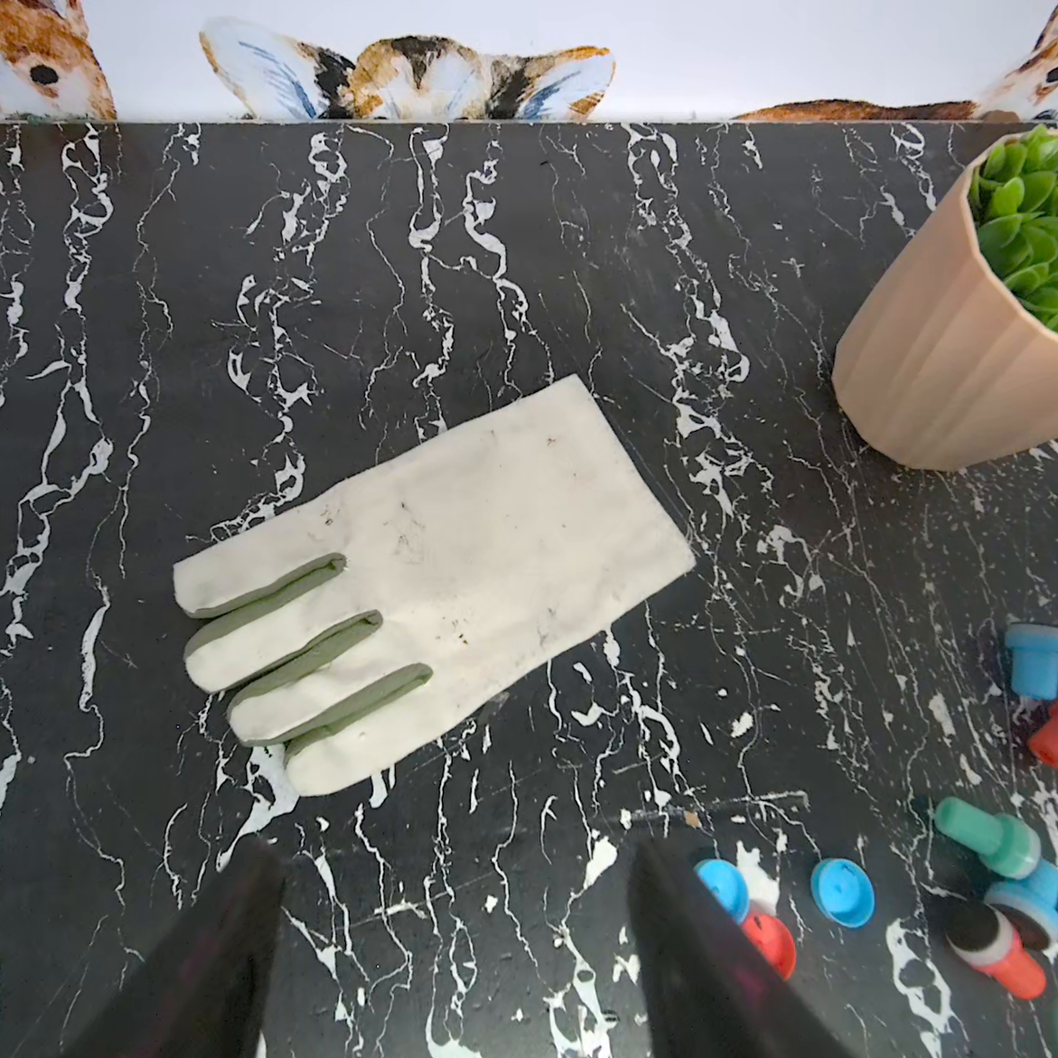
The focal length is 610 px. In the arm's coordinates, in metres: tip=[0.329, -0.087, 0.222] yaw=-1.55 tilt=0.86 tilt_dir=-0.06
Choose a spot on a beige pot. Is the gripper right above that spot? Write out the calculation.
Beige pot: pixel (959, 381)
Going straight down, the gripper lands at: (421, 821)
Gap right in the picture ~ 0.260 m
Gap up in the picture ~ 0.186 m
Picture right, in the arm's axes = (cos(yaw), sin(yaw)) = (cos(-1.55), sin(-1.55)) = (0.021, -1.000)
Picture up, in the arm's axes = (-sin(yaw), cos(yaw)) = (1.000, 0.021)
Move = gap right * picture right + gap up * picture up = 0.260 * (0.021, -1.000) + 0.186 * (1.000, 0.021) = (0.191, -0.256) m
Target = tip + move = (0.329, -0.087) + (0.191, -0.256) = (0.520, -0.343) m
Distance to move = sqrt(0.191**2 + (-0.256)**2) = 0.319 m
Lined up (within 0.02 m)? 0.319 >= 0.02, so no
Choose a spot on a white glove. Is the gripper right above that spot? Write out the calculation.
White glove: pixel (459, 562)
Going straight down, the gripper lands at: (421, 821)
Gap right in the picture ~ 0.017 m
Gap up in the picture ~ 0.118 m
Picture right, in the arm's axes = (cos(yaw), sin(yaw)) = (cos(-1.55), sin(-1.55)) = (0.021, -1.000)
Picture up, in the arm's axes = (-sin(yaw), cos(yaw)) = (1.000, 0.021)
Move = gap right * picture right + gap up * picture up = 0.017 * (0.021, -1.000) + 0.118 * (1.000, 0.021) = (0.118, -0.015) m
Target = tip + move = (0.329, -0.087) + (0.118, -0.015) = (0.447, -0.102) m
Distance to move = sqrt(0.118**2 + (-0.015)**2) = 0.119 m
Lined up (within 0.02 m)? 0.119 >= 0.02, so no
